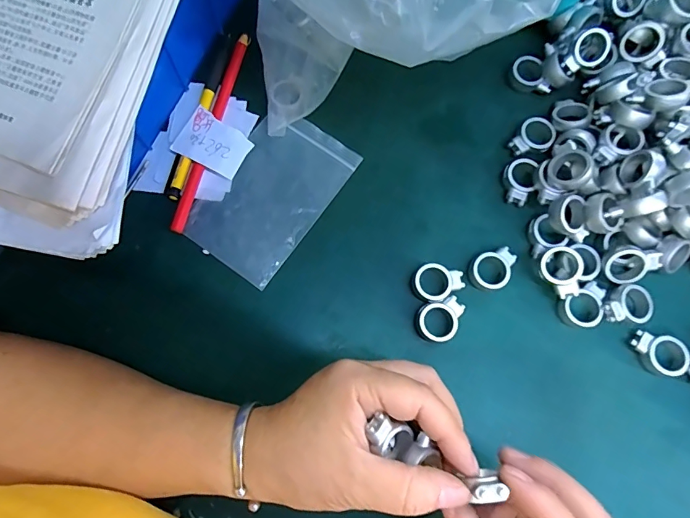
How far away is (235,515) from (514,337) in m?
0.22

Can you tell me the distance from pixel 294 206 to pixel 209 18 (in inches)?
5.98

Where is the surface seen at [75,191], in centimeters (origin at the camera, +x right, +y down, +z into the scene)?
(-12.7, -3.2, 19.0)

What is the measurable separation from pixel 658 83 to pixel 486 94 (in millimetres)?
107

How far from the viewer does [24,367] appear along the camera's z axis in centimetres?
21.0

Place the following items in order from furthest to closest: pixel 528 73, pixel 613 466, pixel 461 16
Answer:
pixel 528 73 > pixel 613 466 > pixel 461 16

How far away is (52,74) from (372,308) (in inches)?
9.15

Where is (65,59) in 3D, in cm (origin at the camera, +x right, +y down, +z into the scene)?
(-14.1, -10.0, 20.2)

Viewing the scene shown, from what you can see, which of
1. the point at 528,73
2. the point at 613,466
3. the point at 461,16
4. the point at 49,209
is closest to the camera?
the point at 49,209

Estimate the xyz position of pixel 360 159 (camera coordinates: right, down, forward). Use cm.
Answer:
(1.1, -7.5, 32.4)

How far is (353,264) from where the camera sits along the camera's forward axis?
306mm

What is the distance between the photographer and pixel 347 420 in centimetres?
20.5

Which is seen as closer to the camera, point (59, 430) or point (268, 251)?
point (59, 430)

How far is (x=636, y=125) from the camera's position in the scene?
0.31m

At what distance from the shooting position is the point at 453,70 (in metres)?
0.35

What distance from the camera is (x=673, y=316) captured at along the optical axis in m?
0.32

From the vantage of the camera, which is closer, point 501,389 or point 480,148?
point 501,389

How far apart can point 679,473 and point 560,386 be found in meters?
0.09

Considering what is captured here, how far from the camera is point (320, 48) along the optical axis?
0.920 feet

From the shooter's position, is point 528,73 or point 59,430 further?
point 528,73

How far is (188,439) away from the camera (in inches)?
8.30

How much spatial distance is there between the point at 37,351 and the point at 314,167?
0.21 metres

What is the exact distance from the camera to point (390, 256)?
0.31 m
